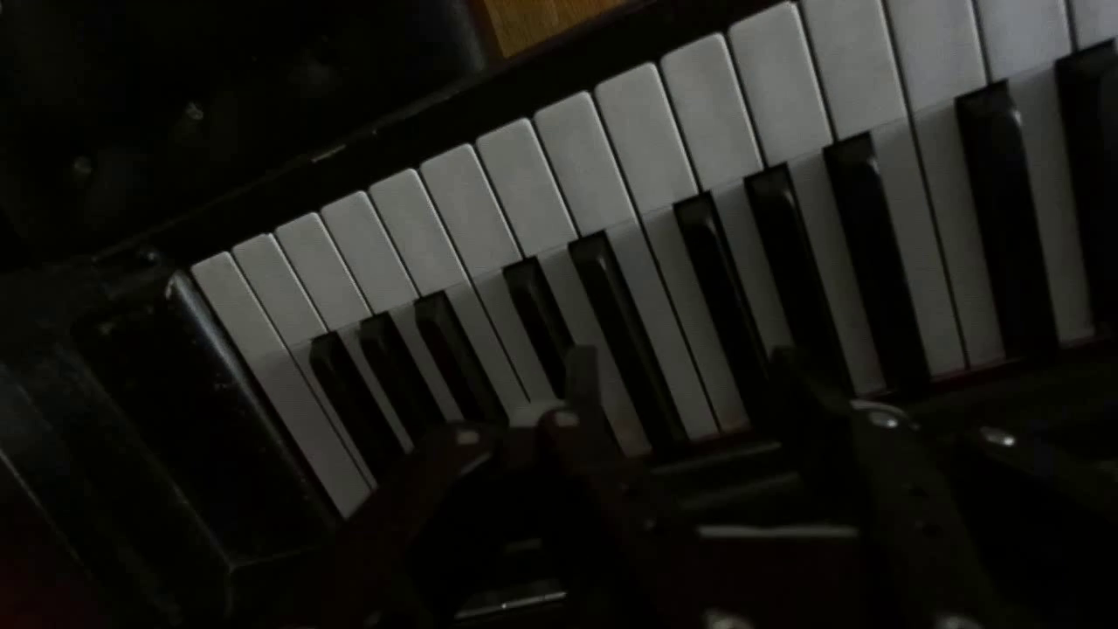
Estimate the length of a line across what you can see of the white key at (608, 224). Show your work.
Physical size ≈ 14.3 cm
Opposite edges: (559, 102), (695, 439)
Size in pixels = √((695 - 559)² + (439 - 102)²) = 363 px
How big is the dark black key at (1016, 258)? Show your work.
Physical size ≈ 9.6 cm
Opposite edges: (983, 89), (1035, 355)
Size in pixels = √((1035 - 983)² + (355 - 89)²) = 271 px
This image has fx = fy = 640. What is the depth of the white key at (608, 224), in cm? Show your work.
Distance from the camera = focal length × physical size / size in pixels = 640 × 14.3 / 363 = 25.2 cm
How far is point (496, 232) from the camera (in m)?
0.25
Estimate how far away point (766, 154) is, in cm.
22.1
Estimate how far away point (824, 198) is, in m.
0.22
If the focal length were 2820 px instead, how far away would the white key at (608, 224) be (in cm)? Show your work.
Distance from the camera = focal length × physical size / size in pixels = 2820 × 14.3 / 363 = 111.1 cm
